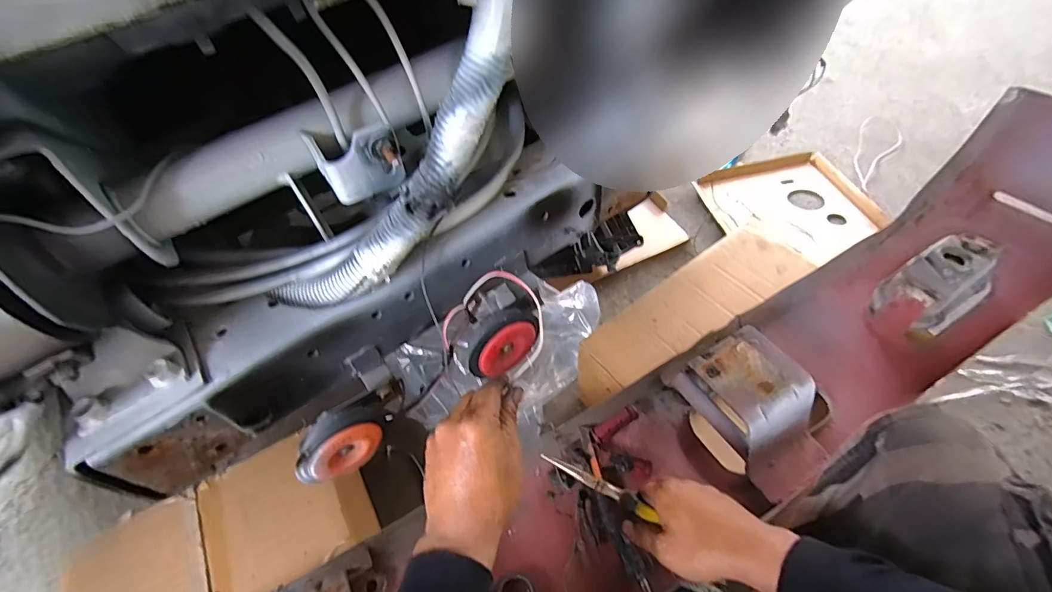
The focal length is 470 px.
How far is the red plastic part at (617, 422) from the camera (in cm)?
63.5
